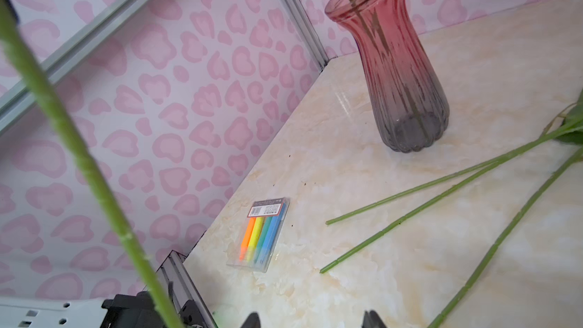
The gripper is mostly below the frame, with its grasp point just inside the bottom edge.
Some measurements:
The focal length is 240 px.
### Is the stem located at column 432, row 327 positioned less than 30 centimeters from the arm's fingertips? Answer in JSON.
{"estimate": true}

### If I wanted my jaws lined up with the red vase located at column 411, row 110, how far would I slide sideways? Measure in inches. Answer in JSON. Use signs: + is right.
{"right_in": 6}

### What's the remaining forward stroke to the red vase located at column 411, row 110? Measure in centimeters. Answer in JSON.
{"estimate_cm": 27}

